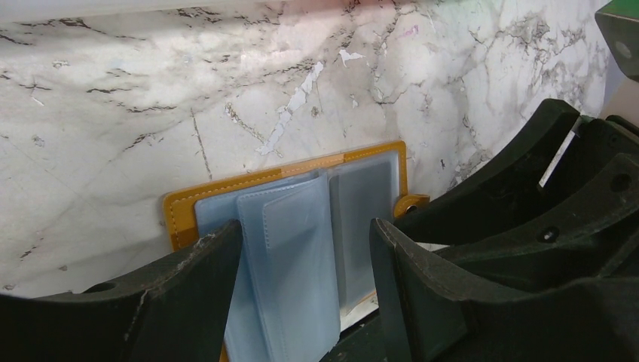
**Tell me how far into the scene pixel (110,35) sits, measured from the camera. Say it as you would aloud.**
Twelve centimetres

**Tell me how far into the scene pixel (388,55) sits, measured from the camera. Say it as you would aloud.**
Twenty-one centimetres

**Tell me how far into the scene pixel (267,274) sits, measured from the camera. Say it as you would aloud.**
Sixteen centimetres

**Tell me how far into the scene pixel (323,325) sits, measured from the camera. Say it as you would aloud.**
Nineteen centimetres

**Tell me how far into the scene pixel (176,167) sits, measured from the camera. Say it as you would aloud.**
Fourteen centimetres

**Tell me how far into the scene pixel (484,277) sits, measured from the camera. Say it as you would aloud.**
Seventeen centimetres

**How far off is pixel (189,96) from whoever took this picture? Say it as you would aloud.**
Fourteen centimetres

